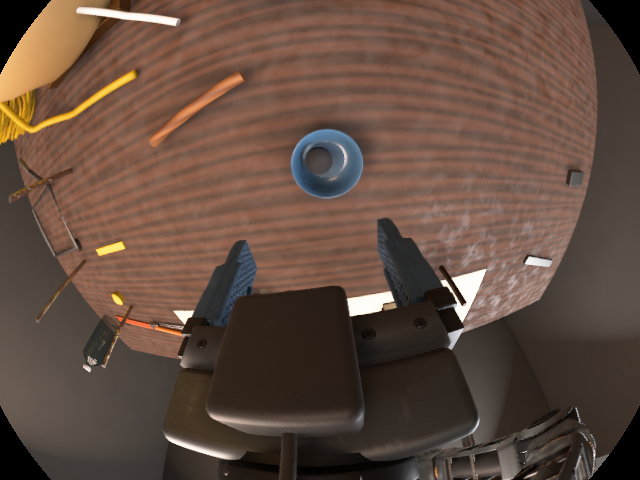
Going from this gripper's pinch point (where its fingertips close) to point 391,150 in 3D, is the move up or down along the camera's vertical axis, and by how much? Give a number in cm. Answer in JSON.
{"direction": "up", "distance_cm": 16.3}

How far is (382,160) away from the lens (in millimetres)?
360

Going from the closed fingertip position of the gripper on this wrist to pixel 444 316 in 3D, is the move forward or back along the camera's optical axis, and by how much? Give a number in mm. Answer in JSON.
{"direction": "back", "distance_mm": 85}

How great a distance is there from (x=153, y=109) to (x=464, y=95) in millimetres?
592

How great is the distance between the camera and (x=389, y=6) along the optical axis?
198 millimetres

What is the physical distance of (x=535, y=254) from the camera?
0.511 meters

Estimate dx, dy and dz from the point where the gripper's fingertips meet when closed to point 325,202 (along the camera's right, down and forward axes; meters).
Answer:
(0.015, -0.074, 0.245)

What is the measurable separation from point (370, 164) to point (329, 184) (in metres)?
0.083

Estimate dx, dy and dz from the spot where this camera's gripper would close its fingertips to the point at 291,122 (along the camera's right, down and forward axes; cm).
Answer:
(-4.2, -19.8, 16.3)

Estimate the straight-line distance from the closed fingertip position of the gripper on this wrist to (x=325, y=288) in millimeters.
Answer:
104

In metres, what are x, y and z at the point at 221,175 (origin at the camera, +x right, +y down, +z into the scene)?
(-0.183, -0.120, 0.364)

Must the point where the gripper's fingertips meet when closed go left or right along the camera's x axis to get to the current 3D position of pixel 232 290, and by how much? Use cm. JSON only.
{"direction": "left", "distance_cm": 4.4}

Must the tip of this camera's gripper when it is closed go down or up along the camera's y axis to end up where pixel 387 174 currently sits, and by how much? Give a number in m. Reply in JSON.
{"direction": "up", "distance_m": 0.124}

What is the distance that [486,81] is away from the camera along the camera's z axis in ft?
0.844

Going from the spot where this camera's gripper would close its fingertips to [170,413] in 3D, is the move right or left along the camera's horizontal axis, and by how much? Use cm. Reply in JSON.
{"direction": "left", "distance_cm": 4.3}

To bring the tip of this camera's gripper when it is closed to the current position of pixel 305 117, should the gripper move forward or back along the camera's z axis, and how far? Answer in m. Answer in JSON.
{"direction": "forward", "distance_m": 0.159}

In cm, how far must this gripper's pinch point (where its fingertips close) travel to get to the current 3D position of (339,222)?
27.5

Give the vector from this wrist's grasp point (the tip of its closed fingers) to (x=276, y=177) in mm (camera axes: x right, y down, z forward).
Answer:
(-73, -116, 215)

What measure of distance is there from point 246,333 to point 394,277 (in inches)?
3.83

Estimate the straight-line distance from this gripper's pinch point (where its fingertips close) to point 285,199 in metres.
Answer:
0.258
